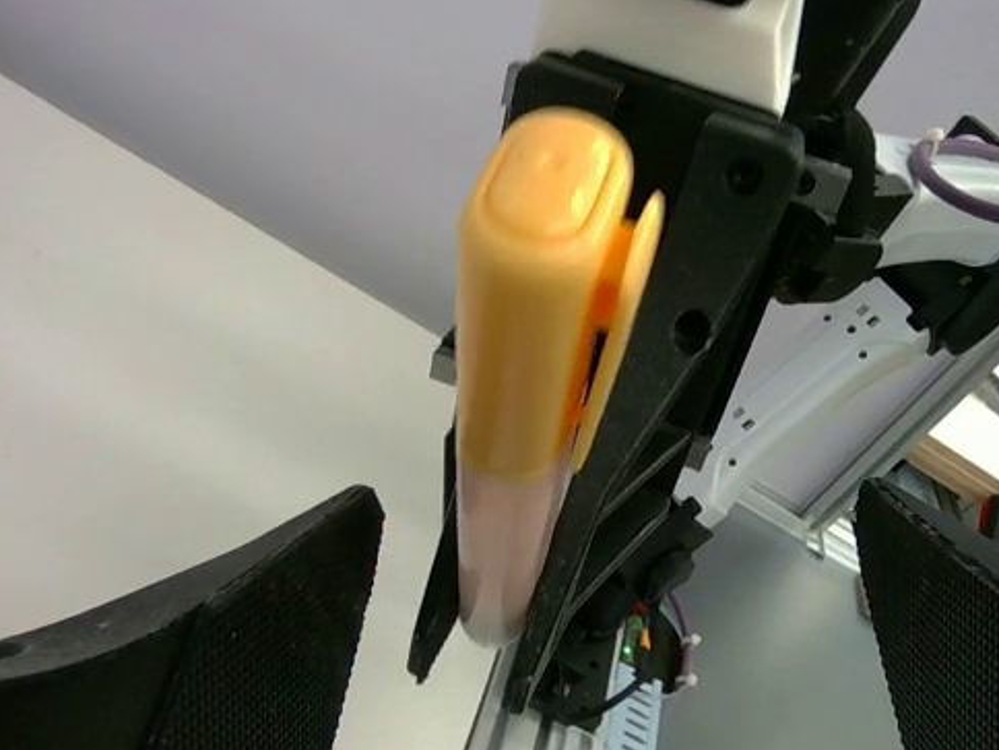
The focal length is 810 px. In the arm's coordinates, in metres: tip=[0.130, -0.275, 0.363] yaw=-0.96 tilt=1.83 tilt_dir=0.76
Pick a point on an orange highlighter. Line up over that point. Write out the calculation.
Orange highlighter: pixel (556, 259)
Spot straight below the gripper: (571, 553)
Error right in the image ≈ -0.036 m
Error up in the image ≈ -0.047 m (measured parallel to the ground, though from here the point appears above the landing spot)
Image right, in the arm's axes = (cos(yaw), sin(yaw)) = (cos(-0.96), sin(-0.96)) = (0.574, -0.819)
Image up, in the arm's axes = (-sin(yaw), cos(yaw)) = (0.819, 0.574)
Move = error right · image right + error up · image up = -0.036 · (0.574, -0.819) + (-0.047) · (0.819, 0.574) = (-0.059, 0.003) m
Target = tip + move = (0.130, -0.275) + (-0.059, 0.003) = (0.071, -0.272) m
Distance to move = √((-0.059)² + 0.003²) = 0.059 m
Lined up before the move (within 0.02 m)? 0.059 ≥ 0.02, so no
